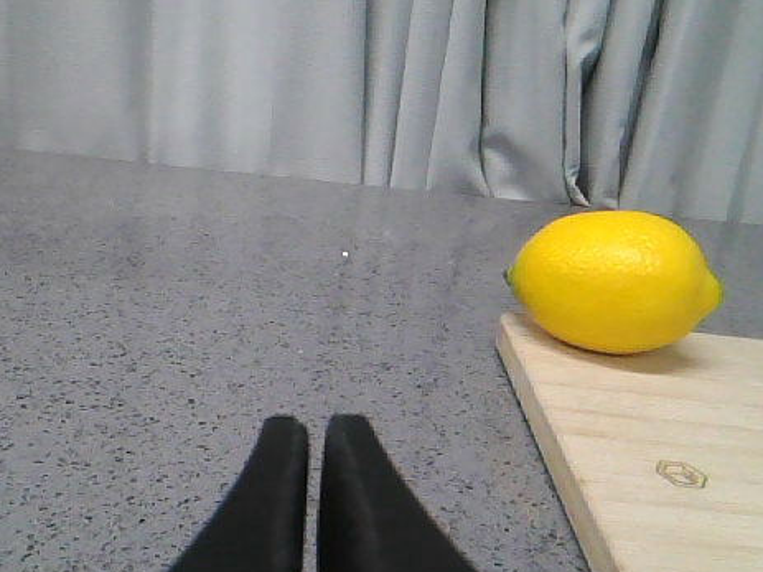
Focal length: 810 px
1. What's the camera depth reading for the lemon at (613, 282)? Tell me briefly.
0.35 m from the camera.
2. In which lateral direction, left or right, does the lemon at (613, 282) sit relative to the gripper? Tell me briefly.
The lemon at (613, 282)? right.
